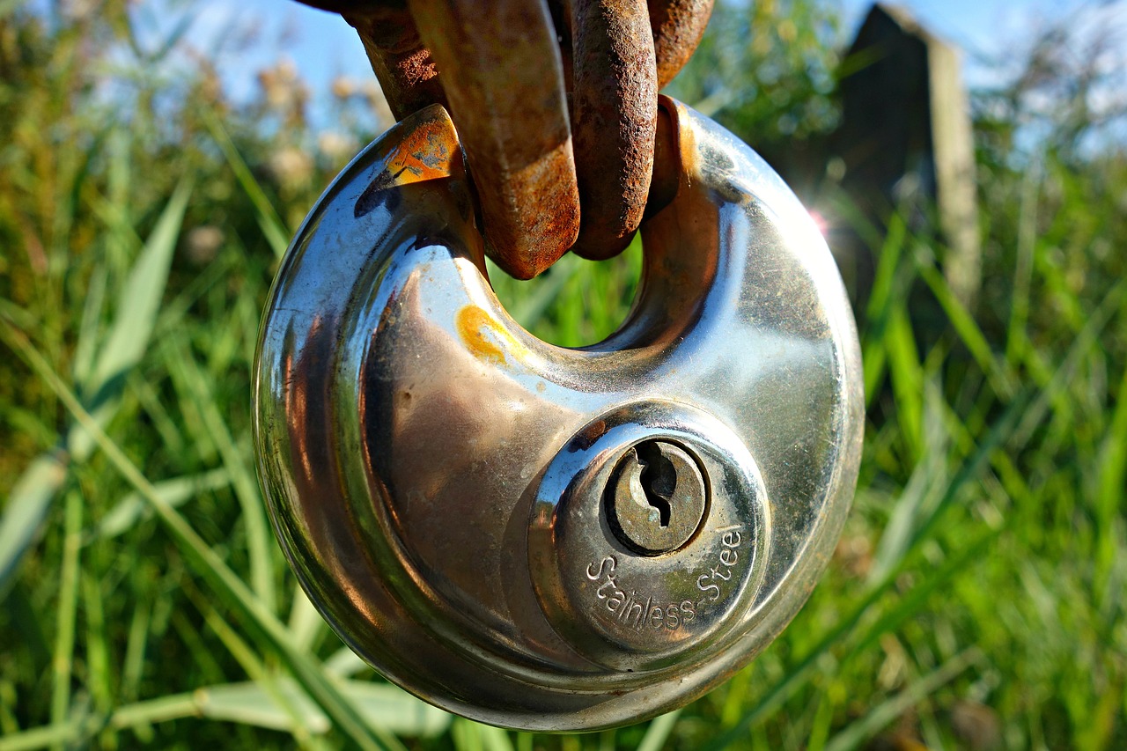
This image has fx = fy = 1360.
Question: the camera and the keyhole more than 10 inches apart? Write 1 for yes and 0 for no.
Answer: 0

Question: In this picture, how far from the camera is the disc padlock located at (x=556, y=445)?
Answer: 6 inches

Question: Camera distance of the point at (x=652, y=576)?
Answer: 6 inches

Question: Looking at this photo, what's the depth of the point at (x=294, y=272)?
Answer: 6 inches

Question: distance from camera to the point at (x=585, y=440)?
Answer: 6 inches

